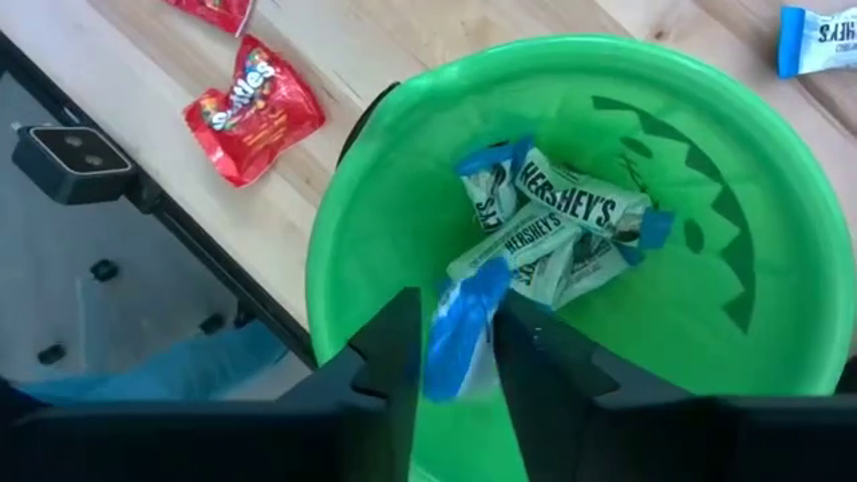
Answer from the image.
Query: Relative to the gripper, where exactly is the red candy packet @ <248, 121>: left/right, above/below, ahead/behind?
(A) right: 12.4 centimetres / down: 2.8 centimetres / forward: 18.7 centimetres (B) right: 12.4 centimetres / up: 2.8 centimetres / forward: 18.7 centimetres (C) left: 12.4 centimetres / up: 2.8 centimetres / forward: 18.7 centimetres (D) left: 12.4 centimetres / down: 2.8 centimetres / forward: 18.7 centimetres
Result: (C) left: 12.4 centimetres / up: 2.8 centimetres / forward: 18.7 centimetres
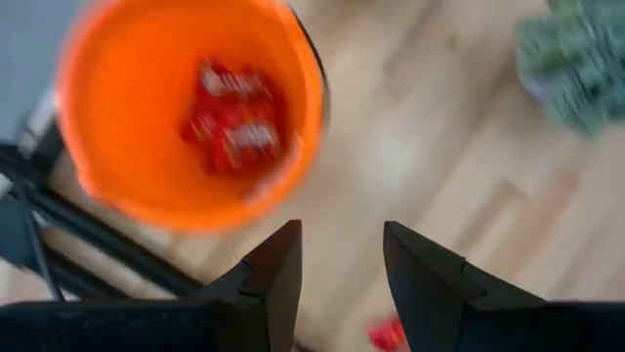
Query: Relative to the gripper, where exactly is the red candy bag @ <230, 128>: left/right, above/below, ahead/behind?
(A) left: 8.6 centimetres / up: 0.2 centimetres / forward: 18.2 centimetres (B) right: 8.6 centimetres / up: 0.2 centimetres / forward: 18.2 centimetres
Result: (A) left: 8.6 centimetres / up: 0.2 centimetres / forward: 18.2 centimetres
